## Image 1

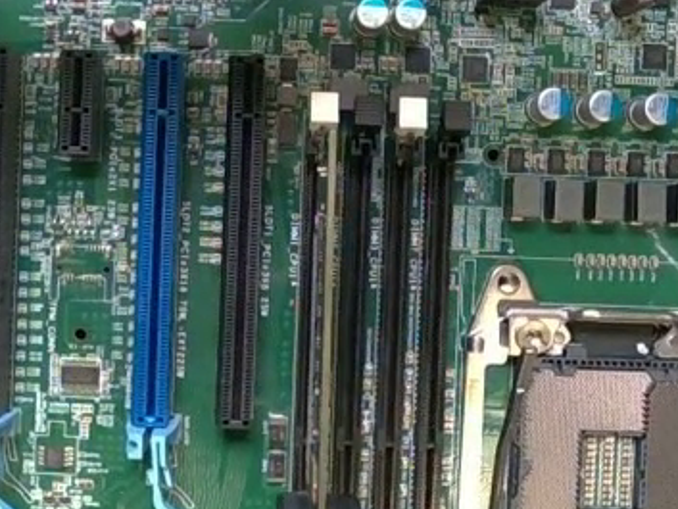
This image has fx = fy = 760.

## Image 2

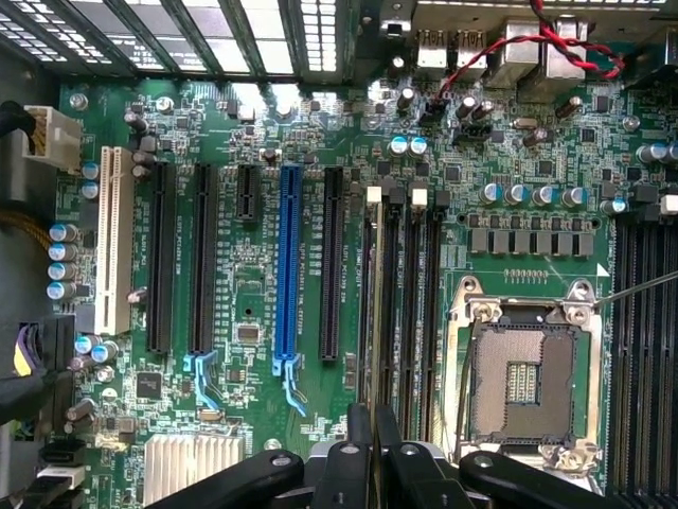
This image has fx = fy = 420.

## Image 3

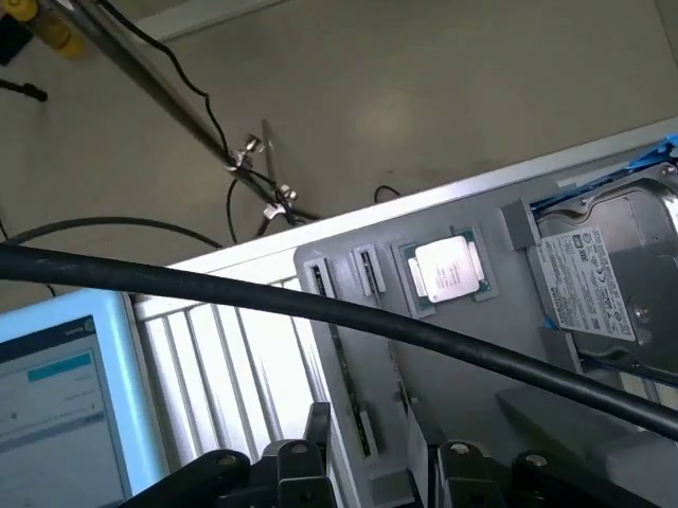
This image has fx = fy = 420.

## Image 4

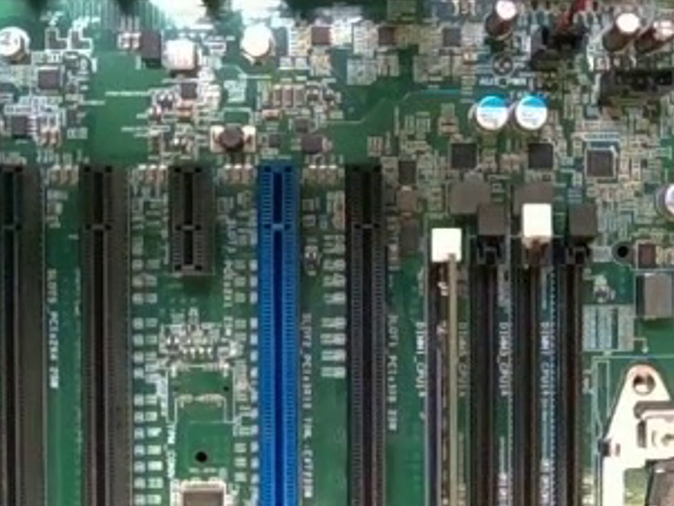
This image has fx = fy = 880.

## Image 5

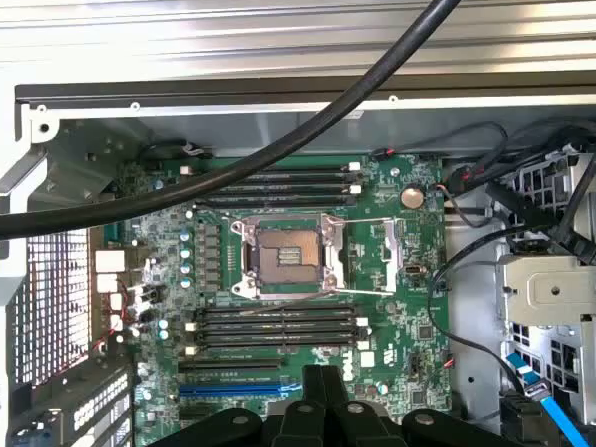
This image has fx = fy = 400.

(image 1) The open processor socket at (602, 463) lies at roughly 0.201 metres from the camera.
